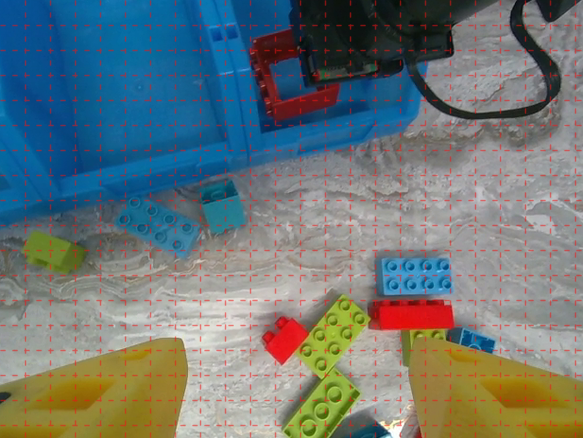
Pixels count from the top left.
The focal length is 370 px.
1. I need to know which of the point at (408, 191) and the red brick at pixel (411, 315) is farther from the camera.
point at (408, 191)
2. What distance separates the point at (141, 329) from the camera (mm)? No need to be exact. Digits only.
303
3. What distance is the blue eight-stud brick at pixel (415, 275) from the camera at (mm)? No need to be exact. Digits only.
322
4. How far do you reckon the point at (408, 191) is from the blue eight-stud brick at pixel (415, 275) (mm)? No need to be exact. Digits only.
87
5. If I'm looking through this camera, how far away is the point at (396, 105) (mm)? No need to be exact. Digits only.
320
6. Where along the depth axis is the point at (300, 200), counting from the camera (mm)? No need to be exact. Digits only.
347
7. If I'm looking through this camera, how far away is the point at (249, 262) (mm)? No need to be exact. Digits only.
327
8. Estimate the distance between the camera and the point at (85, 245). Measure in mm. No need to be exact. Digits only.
314
